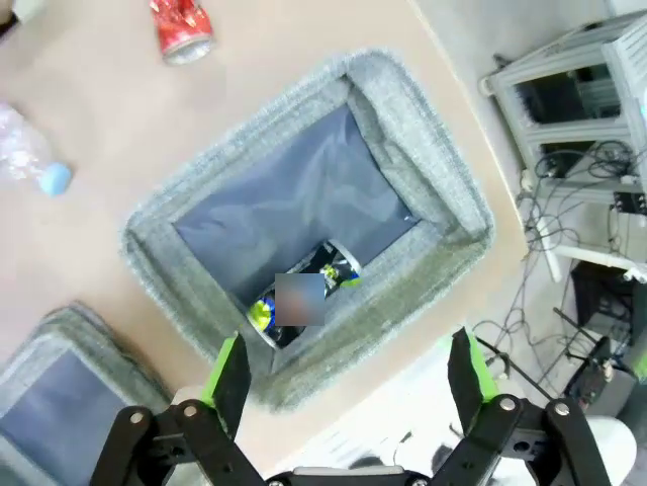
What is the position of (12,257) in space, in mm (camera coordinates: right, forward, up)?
(-323, 278, -10)

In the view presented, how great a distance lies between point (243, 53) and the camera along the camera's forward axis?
1.050 feet

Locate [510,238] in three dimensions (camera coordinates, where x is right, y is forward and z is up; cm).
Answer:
(25.4, 46.6, 1.3)

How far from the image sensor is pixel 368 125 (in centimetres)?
35.5

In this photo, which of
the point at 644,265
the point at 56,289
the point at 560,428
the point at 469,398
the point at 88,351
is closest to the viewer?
the point at 560,428

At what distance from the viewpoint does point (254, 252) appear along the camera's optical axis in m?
0.352

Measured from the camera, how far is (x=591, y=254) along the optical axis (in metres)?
1.377

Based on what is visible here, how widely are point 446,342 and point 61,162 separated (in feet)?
2.050

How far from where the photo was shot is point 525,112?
1.352 m

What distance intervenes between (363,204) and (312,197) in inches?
2.18

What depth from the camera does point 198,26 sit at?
0.262m

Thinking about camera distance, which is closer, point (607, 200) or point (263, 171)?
point (263, 171)

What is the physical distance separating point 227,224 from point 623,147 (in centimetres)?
144.0

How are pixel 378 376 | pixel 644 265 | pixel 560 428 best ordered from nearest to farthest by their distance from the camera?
pixel 560 428
pixel 378 376
pixel 644 265

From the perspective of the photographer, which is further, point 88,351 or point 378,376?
point 378,376

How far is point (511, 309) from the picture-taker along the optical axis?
166.2 cm

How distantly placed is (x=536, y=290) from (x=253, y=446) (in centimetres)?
176.9

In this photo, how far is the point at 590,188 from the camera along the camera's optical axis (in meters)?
1.184

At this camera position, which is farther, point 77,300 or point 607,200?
point 607,200

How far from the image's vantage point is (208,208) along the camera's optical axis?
33.0cm

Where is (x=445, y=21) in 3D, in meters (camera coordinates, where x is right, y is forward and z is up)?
(0.509, 1.310, 0.968)

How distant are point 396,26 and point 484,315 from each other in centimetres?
152.1

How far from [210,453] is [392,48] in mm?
410
